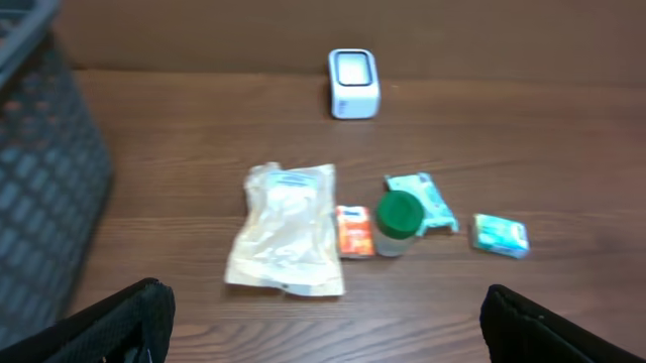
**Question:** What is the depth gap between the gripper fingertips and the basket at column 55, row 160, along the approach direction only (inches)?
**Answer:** Around 10.4 in forward.

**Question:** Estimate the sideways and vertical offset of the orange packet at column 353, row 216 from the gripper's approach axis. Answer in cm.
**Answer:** Shift 4.5 cm right and 19.2 cm down.

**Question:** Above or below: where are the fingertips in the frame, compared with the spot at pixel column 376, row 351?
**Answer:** The fingertips appear above the spot at pixel column 376, row 351 in the frame.

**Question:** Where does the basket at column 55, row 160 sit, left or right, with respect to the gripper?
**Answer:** Left, judging by the image.

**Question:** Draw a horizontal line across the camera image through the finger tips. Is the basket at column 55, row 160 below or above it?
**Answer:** In the camera image, the basket at column 55, row 160 is above the finger tips.

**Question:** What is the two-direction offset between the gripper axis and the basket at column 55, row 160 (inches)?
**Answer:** It's 11.9 in left and 2.6 in down.

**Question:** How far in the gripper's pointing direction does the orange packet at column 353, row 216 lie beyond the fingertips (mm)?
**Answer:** That'd be 352 mm.

